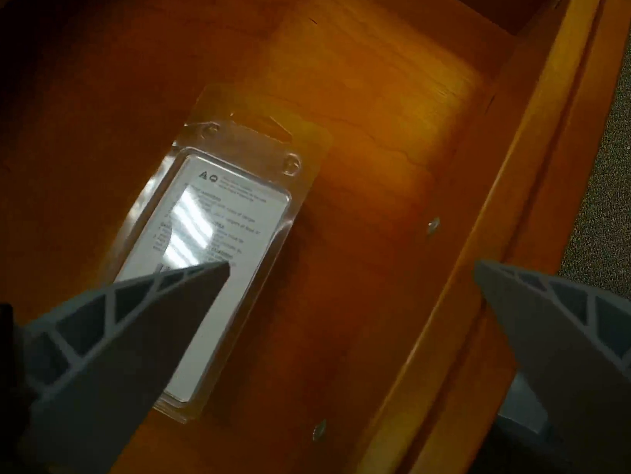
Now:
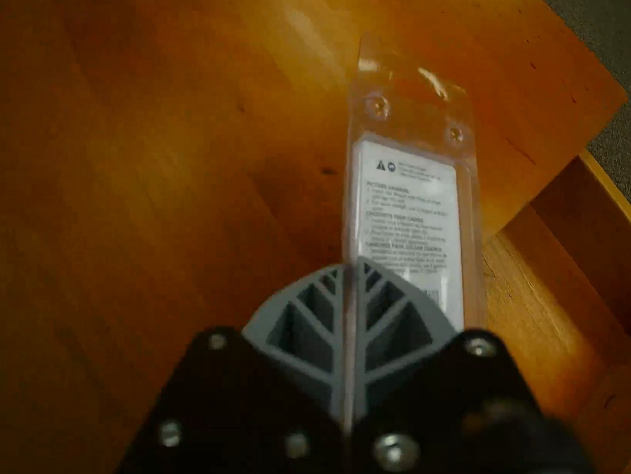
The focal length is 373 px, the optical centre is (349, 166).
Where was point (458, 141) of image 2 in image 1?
moved
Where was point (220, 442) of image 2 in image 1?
on the gripper
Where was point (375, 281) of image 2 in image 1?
on the gripper
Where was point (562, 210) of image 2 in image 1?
out of view
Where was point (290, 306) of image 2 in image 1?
on the gripper
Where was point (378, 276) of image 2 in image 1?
on the gripper
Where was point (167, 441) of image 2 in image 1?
on the gripper
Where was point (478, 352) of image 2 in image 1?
on the gripper
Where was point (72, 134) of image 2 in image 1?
out of view
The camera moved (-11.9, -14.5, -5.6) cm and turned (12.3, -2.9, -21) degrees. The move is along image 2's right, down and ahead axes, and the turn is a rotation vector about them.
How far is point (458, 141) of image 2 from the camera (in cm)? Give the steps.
In image 1: it moved, so can't triangulate
Depth by eye ~ 15.1 cm
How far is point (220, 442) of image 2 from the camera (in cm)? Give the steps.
In image 1: it moves with the camera, so can't triangulate
Depth by eye ~ 5.6 cm
